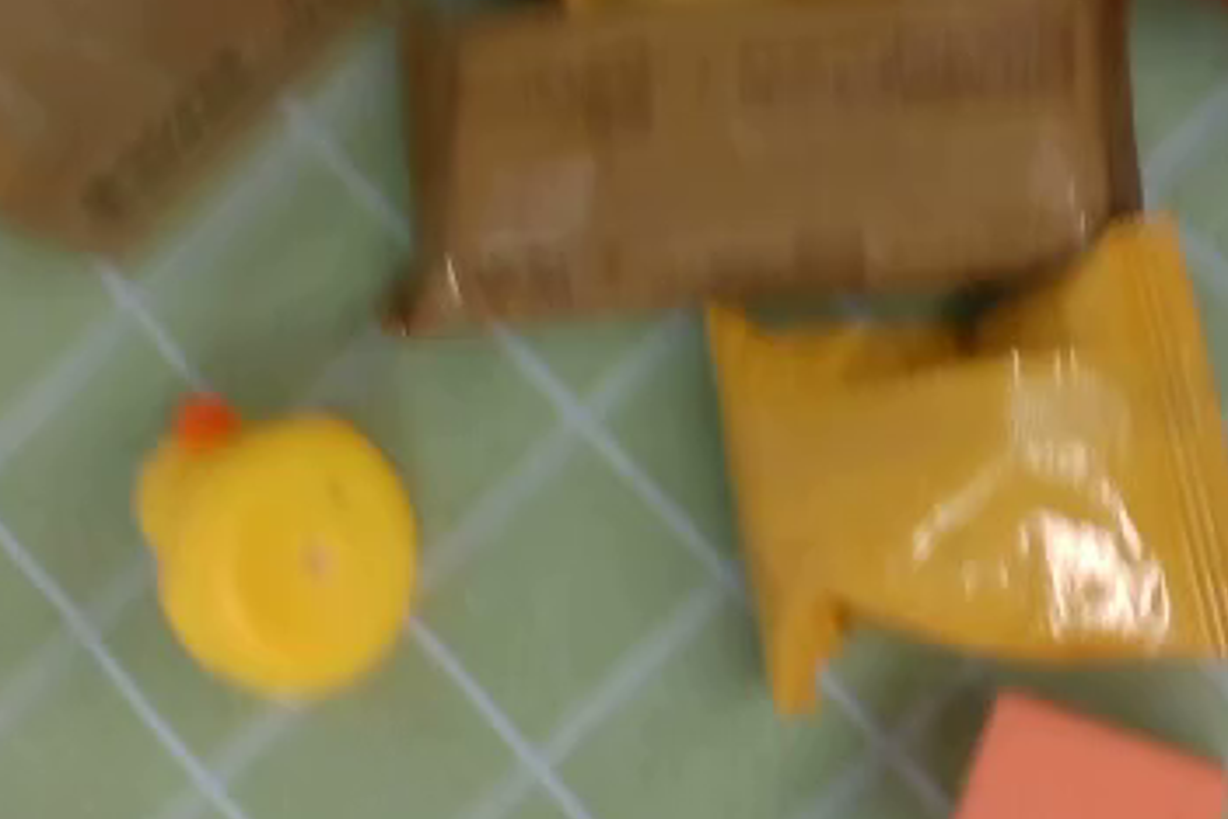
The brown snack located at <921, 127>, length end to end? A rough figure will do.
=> Roughly 12 centimeters.
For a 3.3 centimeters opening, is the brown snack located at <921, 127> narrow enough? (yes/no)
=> No
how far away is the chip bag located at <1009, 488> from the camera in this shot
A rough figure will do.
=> Depth: 31 centimeters.
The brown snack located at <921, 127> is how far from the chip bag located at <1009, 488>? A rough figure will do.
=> Somewhere around 7 centimeters.
